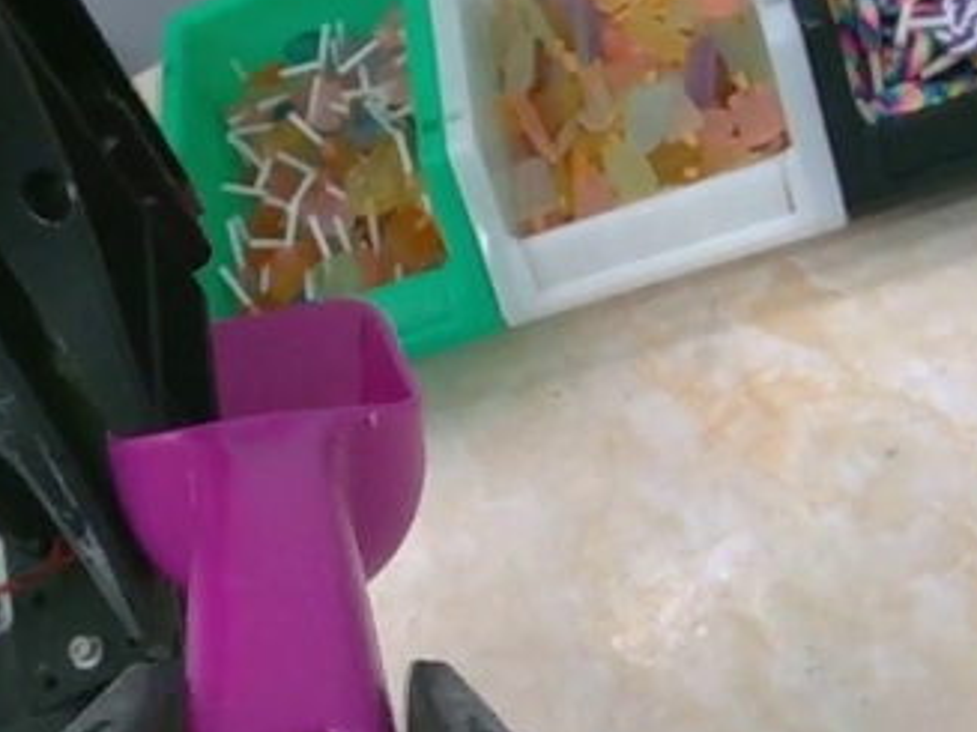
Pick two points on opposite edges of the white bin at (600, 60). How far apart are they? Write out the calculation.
Physical size ≈ 11.8 cm
Endpoints: (444, 110), (786, 1)
Size in pixels = sqrt((786 - 444)^2 + (110 - 1)^2) = 359 px
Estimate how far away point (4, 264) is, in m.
0.220
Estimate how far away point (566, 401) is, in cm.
48.0
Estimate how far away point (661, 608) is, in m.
0.427
